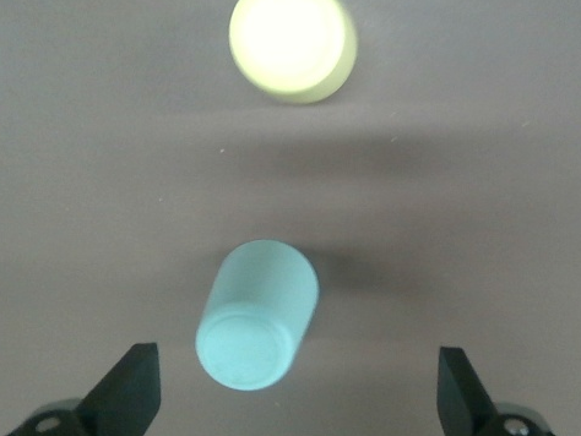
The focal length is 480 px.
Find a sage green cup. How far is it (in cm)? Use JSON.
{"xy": [256, 312], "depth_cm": 26.3}
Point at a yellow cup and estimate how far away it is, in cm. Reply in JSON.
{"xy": [291, 37], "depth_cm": 23.0}
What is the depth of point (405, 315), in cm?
35.2
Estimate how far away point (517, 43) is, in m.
0.308
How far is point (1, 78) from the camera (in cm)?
32.0
